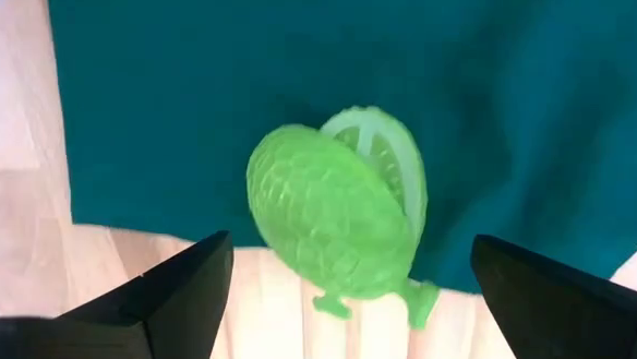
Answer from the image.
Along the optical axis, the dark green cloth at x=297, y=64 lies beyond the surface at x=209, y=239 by 1.2 in.
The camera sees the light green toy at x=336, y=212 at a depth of 4.2 in.
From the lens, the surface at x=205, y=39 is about 5.1 in away.
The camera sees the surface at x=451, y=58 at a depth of 4.9 in.
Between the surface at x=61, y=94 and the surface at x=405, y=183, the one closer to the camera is the surface at x=405, y=183.
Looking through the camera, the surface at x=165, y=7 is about 5.0 in away.
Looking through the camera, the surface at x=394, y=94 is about 5.2 in away.
